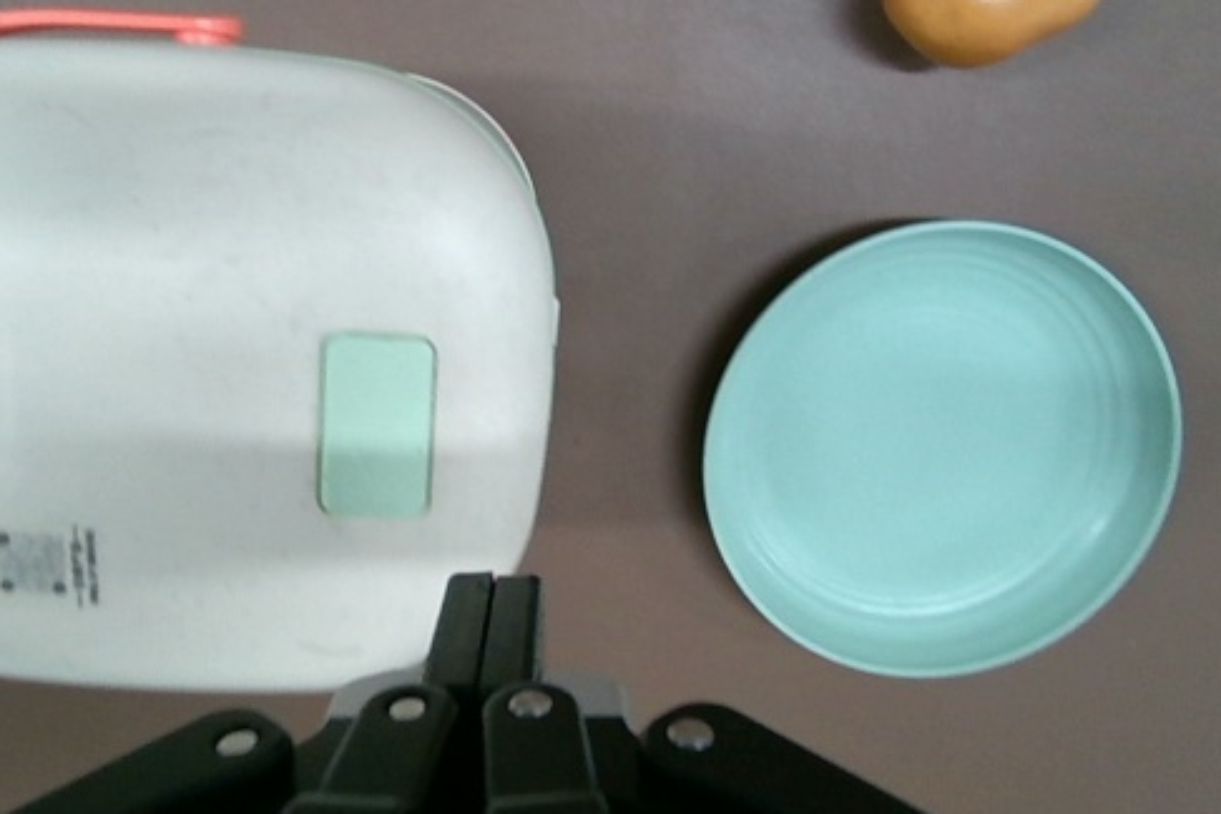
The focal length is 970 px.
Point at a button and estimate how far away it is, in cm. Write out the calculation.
Position in the image: (380, 425)
Endpoints: (320, 424), (433, 427)
Apparent size = sqrt((433 - 320)^2 + (427 - 424)^2) = 113 px
True size: about 2.5 cm
Distance from the camera = focal length * true size / apparent size = 970 * 2.5 / 113 = 21.5 cm
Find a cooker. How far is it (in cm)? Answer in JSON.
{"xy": [154, 360], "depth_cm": 21.3}
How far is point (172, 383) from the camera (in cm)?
21.4
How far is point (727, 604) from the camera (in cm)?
43.3
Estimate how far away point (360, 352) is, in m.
0.215
